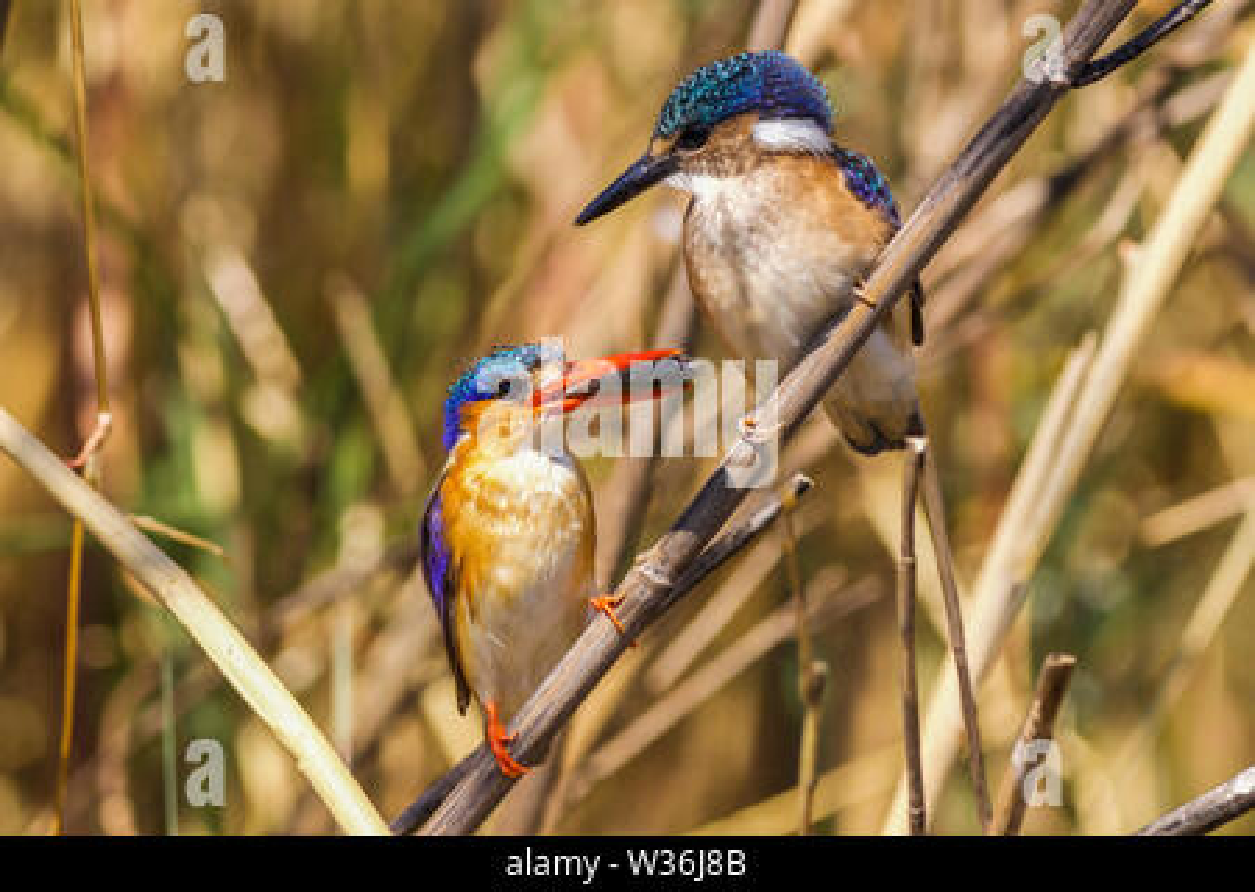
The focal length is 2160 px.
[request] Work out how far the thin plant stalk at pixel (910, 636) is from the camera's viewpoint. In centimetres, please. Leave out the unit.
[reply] 44.7
